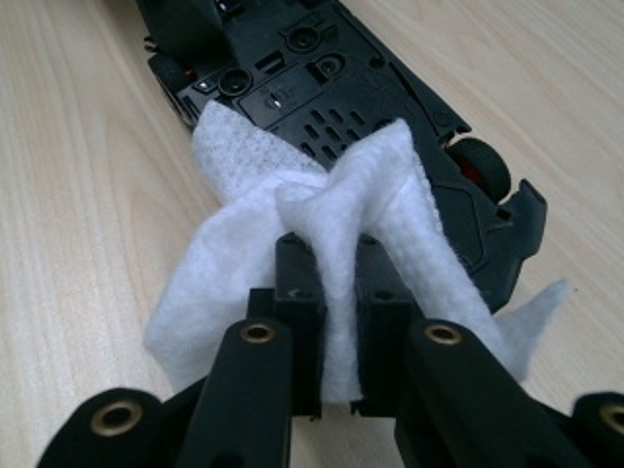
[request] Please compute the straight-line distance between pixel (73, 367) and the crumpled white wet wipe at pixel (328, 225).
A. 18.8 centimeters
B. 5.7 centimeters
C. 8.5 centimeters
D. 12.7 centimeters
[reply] C.
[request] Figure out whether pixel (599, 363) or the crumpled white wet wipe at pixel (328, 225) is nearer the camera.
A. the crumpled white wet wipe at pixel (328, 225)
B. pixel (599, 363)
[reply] A.
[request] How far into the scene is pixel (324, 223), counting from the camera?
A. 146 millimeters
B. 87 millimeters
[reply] B.
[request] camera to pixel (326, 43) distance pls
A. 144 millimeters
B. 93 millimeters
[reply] A.
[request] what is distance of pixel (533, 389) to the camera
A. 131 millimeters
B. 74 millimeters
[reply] A.
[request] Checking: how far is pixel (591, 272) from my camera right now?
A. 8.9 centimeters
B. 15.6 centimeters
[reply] B.
